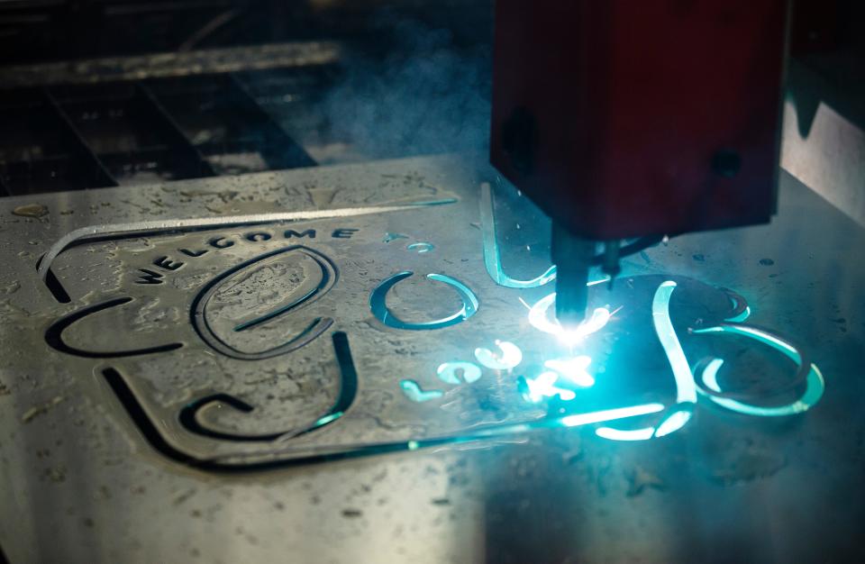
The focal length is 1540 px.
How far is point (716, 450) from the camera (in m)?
0.86
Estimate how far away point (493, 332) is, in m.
0.96
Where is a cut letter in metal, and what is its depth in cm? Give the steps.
Location: (425, 325)
Edge pixels: (369, 304), (478, 304)
Size in the image = 478 − 369 = 109 px
Actual size ≈ 7.0 cm
Depth = focal length × actual size / size in the image = 1540 × 7.0 / 109 = 98.9 cm
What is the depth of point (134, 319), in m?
0.99
